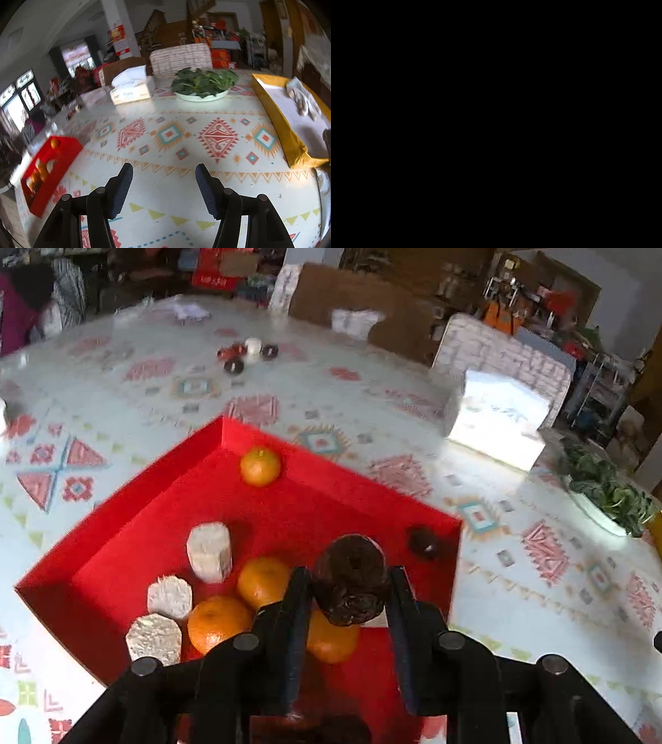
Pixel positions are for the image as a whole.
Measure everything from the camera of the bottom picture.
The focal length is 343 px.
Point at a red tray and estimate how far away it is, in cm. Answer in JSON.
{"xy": [128, 534], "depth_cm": 21.1}
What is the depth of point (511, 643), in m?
0.232
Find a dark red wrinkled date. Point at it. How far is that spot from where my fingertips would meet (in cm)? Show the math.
Where the fingertips would meet: pixel (348, 576), depth ~ 13.1 cm
Dark red wrinkled date: pixel (355, 580), depth ~ 10.7 cm
Forward = object depth - fingertip depth = 10.7 - 13.1 = -2.4 cm
Right of the fingertips ~ 0.2 cm
Down from the fingertips ~ -0.5 cm
Distance = sqrt(forward**2 + right**2 + down**2) = sqrt((-2.4)**2 + 0.2**2 + (-0.5)**2) = 2.5 cm
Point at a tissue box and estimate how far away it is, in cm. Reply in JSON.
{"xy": [496, 422], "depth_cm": 42.3}
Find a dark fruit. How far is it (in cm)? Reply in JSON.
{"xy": [425, 540], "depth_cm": 26.4}
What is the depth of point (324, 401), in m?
0.444
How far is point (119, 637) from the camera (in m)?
0.156
